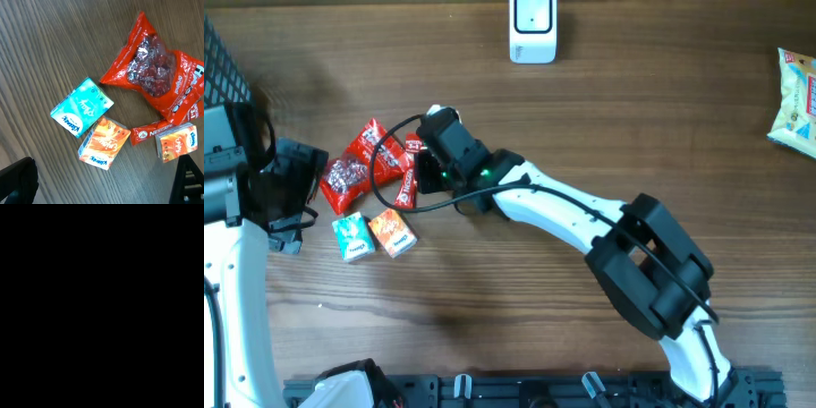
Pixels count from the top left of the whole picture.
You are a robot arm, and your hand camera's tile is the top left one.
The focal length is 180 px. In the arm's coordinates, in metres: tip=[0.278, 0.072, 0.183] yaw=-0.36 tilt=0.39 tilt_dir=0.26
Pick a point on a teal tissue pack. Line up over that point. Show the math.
Teal tissue pack: pixel (81, 106)
Where the gripper would land: (88, 99)
Offset right in the image ≈ -0.009 m
Offset up in the image ≈ -0.009 m
Image right, in the arm's axes = (cos(yaw), sin(yaw)) = (cos(-0.36), sin(-0.36)) = (0.936, -0.352)
Image up, in the arm's axes = (-sin(yaw), cos(yaw)) = (0.352, 0.936)
Move = offset right × image right + offset up × image up = -0.009 × (0.936, -0.352) + (-0.009) × (0.352, 0.936) = (-0.012, -0.005) m
Goal = tip + move = (0.278, 0.072) + (-0.012, -0.005) = (0.266, 0.067) m
Distance to move = √((-0.012)² + (-0.005)²) = 0.013 m
Already lined up (within 0.02 m)? 0.013 < 0.02, so yes
